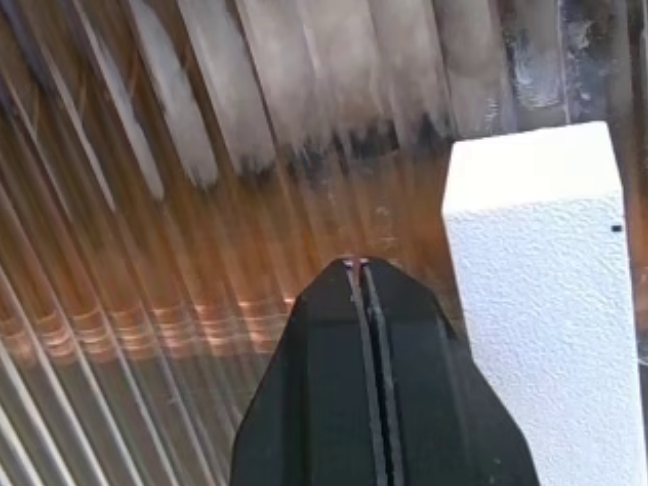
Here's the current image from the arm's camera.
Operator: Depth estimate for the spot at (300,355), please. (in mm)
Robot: 90 millimeters.
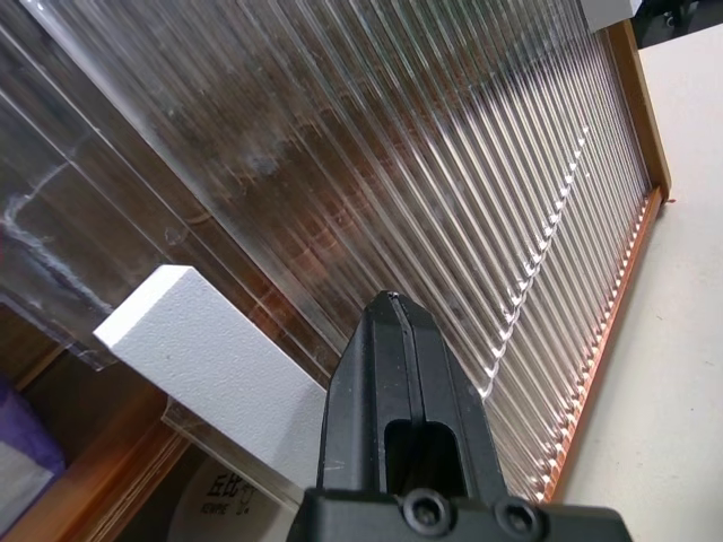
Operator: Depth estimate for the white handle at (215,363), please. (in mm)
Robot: 76 millimeters.
